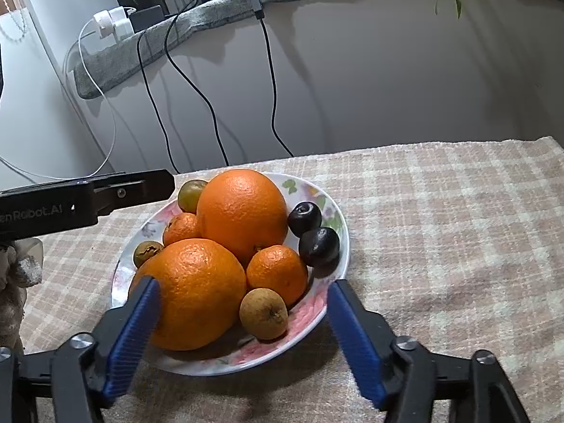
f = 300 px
For a 5 centimeters opening, is the small brown rough fruit near (261, 309) narrow enough?
Answer: Yes
Estimate the camera's range to the small brown rough fruit near (261, 309). I need it in centimetres.
Answer: Roughly 14 centimeters.
